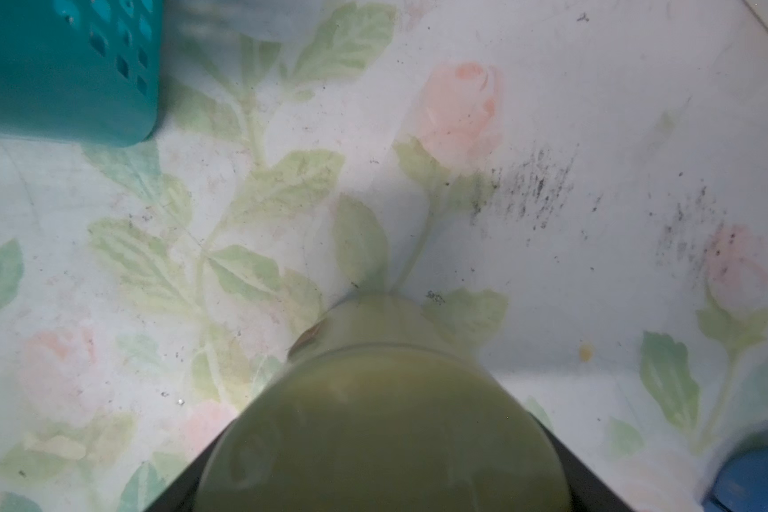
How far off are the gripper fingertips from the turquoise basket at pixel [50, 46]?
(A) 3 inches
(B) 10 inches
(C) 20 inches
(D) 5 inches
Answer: (D) 5 inches
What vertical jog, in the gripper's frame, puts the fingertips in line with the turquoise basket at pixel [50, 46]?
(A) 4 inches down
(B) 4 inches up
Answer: (B) 4 inches up
